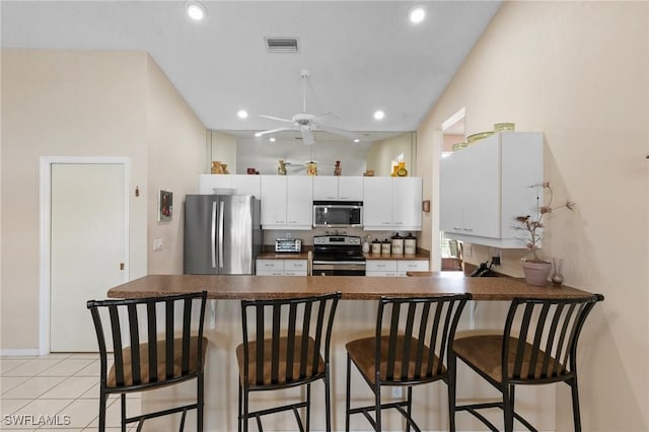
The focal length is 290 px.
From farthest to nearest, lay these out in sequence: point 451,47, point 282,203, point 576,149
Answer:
1. point 282,203
2. point 451,47
3. point 576,149

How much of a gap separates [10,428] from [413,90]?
187 inches

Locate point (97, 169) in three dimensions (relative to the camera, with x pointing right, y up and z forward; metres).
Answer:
(-2.36, 0.48, 3.04)

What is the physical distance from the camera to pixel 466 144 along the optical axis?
2.44 m

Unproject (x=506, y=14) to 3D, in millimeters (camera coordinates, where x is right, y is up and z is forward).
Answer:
(1494, 1652, 2396)

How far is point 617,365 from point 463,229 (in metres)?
1.18

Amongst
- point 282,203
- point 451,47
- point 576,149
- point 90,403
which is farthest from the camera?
point 282,203

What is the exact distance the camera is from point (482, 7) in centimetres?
249

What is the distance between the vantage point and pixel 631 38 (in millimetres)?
1414

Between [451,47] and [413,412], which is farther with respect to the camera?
[451,47]

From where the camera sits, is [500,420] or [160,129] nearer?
[500,420]

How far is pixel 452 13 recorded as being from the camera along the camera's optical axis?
2.53 meters

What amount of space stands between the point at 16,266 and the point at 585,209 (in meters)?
4.92

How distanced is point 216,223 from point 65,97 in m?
2.02

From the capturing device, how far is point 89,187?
10.0 feet

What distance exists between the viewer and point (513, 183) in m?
1.96

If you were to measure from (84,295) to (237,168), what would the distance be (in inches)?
104

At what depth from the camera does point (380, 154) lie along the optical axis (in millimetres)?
4914

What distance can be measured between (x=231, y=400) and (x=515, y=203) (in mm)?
2280

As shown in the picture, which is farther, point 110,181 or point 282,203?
point 282,203

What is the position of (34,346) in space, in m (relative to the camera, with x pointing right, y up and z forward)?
(-2.99, -1.35, 3.02)

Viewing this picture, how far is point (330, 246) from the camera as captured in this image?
4.68 m

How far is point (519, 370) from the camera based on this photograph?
4.54 ft
